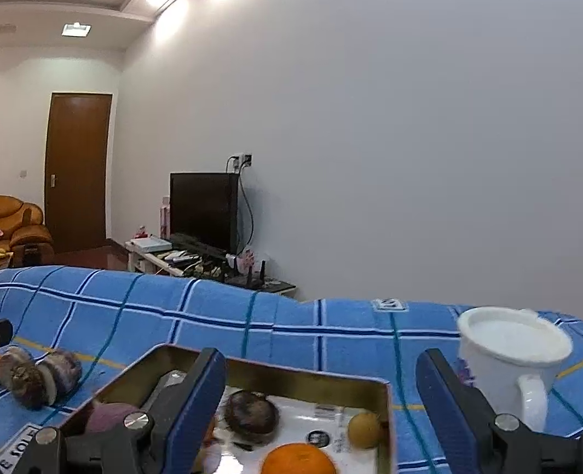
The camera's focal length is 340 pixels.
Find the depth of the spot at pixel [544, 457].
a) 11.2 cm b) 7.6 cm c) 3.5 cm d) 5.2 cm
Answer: d
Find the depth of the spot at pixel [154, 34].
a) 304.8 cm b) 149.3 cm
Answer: a
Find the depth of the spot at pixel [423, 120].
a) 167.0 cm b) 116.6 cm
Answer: b
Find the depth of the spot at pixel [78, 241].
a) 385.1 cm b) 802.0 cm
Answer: a
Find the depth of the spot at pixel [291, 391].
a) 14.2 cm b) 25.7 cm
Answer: b
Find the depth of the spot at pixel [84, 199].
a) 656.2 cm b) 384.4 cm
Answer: b
